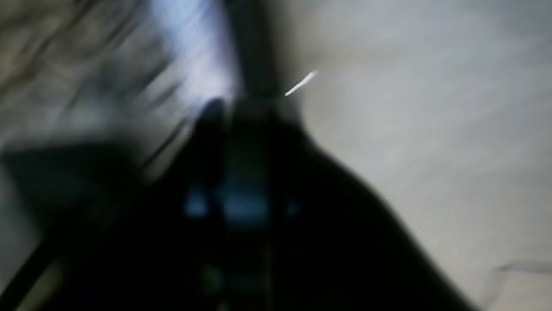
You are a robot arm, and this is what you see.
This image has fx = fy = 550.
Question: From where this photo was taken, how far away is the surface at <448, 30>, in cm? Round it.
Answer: Looks like 21 cm.

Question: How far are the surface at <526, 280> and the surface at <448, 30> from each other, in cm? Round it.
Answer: roughly 13 cm

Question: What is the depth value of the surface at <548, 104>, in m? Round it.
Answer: 0.22 m.

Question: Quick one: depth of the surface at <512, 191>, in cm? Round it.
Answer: Roughly 24 cm from the viewpoint.

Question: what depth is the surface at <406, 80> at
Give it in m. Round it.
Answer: It's 0.22 m away.

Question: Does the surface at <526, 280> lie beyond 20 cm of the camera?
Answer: yes

